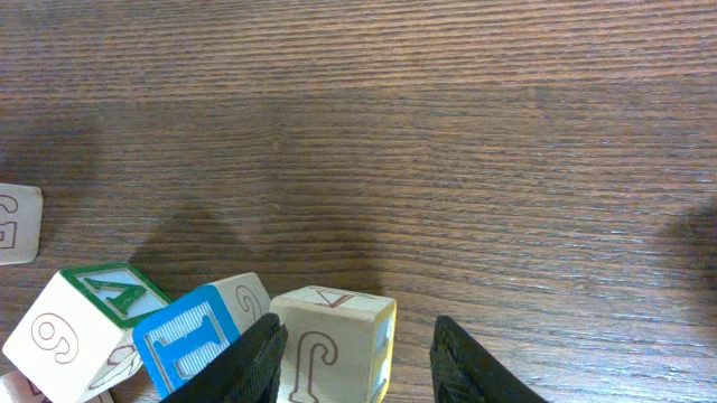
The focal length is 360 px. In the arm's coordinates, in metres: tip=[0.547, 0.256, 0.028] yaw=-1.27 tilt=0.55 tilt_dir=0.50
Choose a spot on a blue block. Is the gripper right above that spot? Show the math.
Blue block: at (185, 335)
Spot straight below the gripper: (354, 333)
Error right in the picture ~ -0.048 m
Error up in the picture ~ -0.003 m
Picture right, in the arm's axes = (cos(yaw), sin(yaw)) = (cos(-1.27), sin(-1.27)) = (0.296, -0.955)
Picture up, in the arm's axes = (-sin(yaw), cos(yaw)) = (0.955, 0.296)
Move = error right * picture right + error up * picture up = -0.048 * (0.296, -0.955) + (-0.003) * (0.955, 0.296) = (-0.017, 0.045) m
New position = tip + move = (0.547, 0.256) + (-0.017, 0.045) = (0.530, 0.301) m
Length of the move = sqrt((-0.017)**2 + 0.045**2) = 0.048 m
Lined up (within 0.02 m)? 0.048 >= 0.02, so no
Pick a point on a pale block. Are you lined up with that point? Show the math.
Pale block: at (20, 197)
Spot straight below the gripper: (354, 333)
Error right in the picture ~ -0.131 m
Error up in the picture ~ 0.040 m
Picture right, in the arm's axes = (cos(yaw), sin(yaw)) = (cos(-1.27), sin(-1.27)) = (0.296, -0.955)
Picture up, in the arm's axes = (-sin(yaw), cos(yaw)) = (0.955, 0.296)
Move = error right * picture right + error up * picture up = -0.131 * (0.296, -0.955) + 0.040 * (0.955, 0.296) = (-0.001, 0.137) m
New position = tip + move = (0.547, 0.256) + (-0.001, 0.137) = (0.546, 0.393) m
Length of the move = sqrt((-0.001)**2 + 0.137**2) = 0.137 m
Lined up (within 0.02 m)? 0.137 >= 0.02, so no
